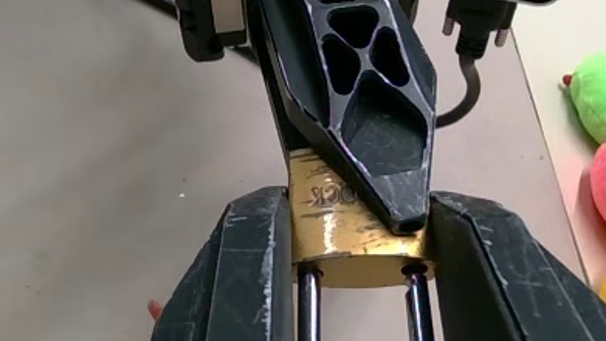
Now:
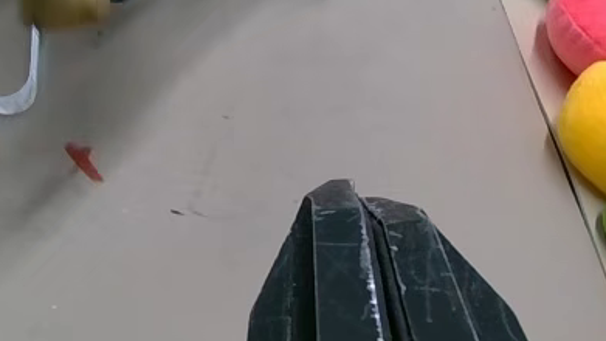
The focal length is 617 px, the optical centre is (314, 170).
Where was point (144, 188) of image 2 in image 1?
out of view
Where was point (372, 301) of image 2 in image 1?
on the gripper
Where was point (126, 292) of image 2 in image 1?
out of view
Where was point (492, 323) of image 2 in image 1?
on the gripper
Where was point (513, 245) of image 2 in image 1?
out of view
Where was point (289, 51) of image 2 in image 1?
hidden
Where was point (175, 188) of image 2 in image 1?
out of view
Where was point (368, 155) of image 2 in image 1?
hidden
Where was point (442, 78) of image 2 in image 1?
hidden
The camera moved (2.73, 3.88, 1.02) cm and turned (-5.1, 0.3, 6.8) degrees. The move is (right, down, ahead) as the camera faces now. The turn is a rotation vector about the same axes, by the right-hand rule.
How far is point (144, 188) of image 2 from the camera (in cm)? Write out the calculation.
Match in image 1: out of view, so can't triangulate
Estimated depth ≈ 19.5 cm
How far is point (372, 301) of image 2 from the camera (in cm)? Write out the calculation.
Match in image 1: it moves with the camera, so can't triangulate
Estimated depth ≈ 6.7 cm
